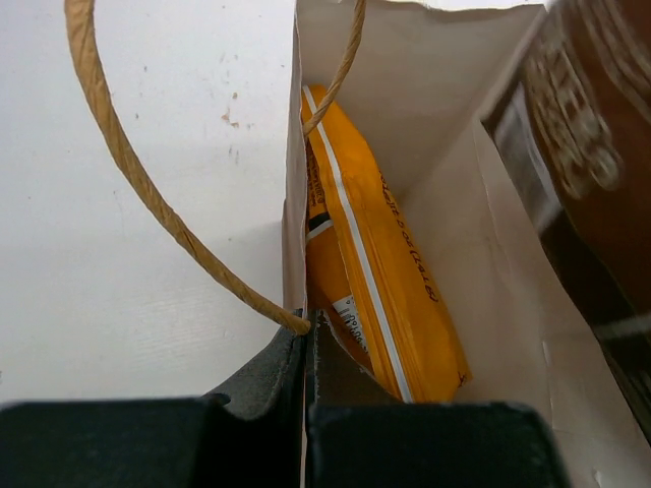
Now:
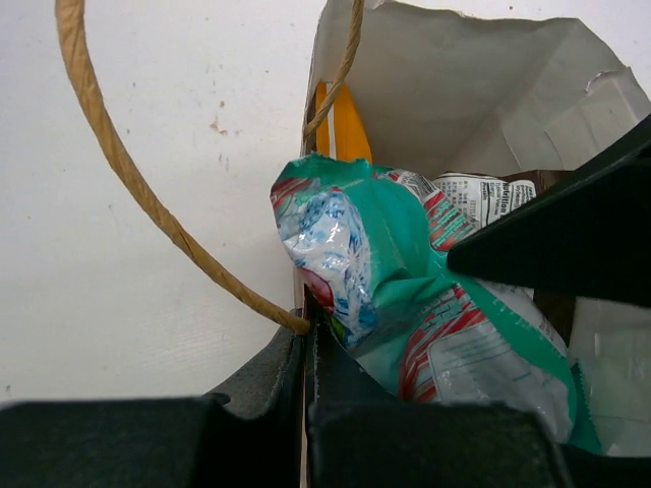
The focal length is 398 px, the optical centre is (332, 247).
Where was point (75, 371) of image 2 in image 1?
[70, 360]
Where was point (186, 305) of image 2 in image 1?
[188, 299]
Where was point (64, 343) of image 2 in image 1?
[60, 330]
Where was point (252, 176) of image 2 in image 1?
[262, 172]
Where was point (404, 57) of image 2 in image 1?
[443, 69]
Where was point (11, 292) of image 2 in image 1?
[7, 274]
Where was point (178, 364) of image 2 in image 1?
[177, 359]
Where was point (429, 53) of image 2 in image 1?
[469, 67]
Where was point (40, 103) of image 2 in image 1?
[46, 80]
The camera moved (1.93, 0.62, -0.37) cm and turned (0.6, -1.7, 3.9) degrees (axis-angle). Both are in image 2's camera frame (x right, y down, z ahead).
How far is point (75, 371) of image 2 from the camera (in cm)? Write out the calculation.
In image 1: (70, 360)
Lens distortion: small
Without the rotation = (70, 360) rotated by (-0.6, 1.7, -3.9) degrees = (94, 379)
Shift in x = 94 - 75 = 19 px
Pixels from centre = 94 - 332 = -238 px
Depth = (focal length * move right - pixels from centre * move ahead) / shift = (398 * 1.93 - (-238) * (-0.37)) / 19 = (768.14 - 88.06) / 19 = 680.08 / 19 = 35.8 cm
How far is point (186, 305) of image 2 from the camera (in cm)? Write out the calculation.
In image 1: (188, 299)
Lens distortion: small
Without the rotation = (188, 299) rotated by (-0.6, 1.7, -3.9) degrees = (205, 312)
Shift in x = 205 - 186 = 19 px
Pixels from centre = 205 - 332 = -127 px
Depth = (focal length * move right - pixels from centre * move ahead) / shift = (398 * 1.93 - (-127) * (-0.37)) / 19 = (768.14 - 46.99) / 19 = 721.15 / 19 = 38.0 cm
